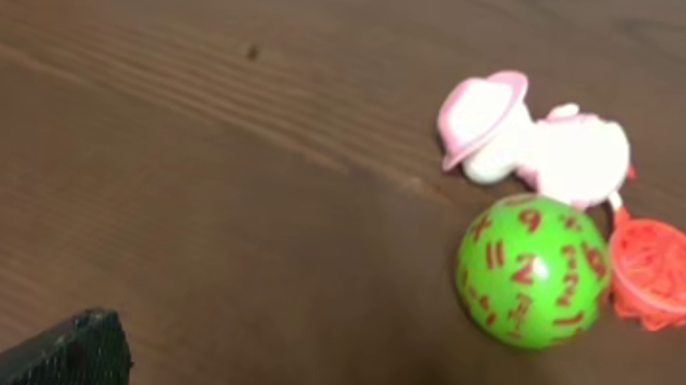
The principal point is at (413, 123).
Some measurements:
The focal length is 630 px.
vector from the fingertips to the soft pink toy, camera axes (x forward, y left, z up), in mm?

240, -83, 19

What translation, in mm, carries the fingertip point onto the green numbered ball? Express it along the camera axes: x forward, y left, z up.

153, -48, -19

